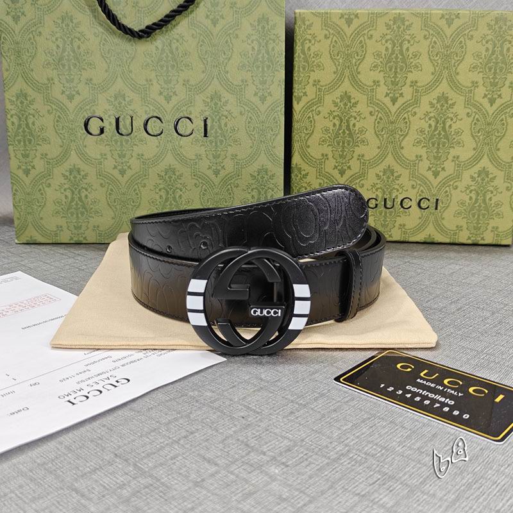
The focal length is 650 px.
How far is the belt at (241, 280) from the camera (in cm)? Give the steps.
Opposite edges: (132, 295), (384, 256)
Real size ≈ 16.5 cm
Size in the image = √((384 - 132)² + (295 - 256)²) = 255 px
Distance from the camera = focal length · real size / size in the image = 650 · 16.5 / 255 = 42.1 cm
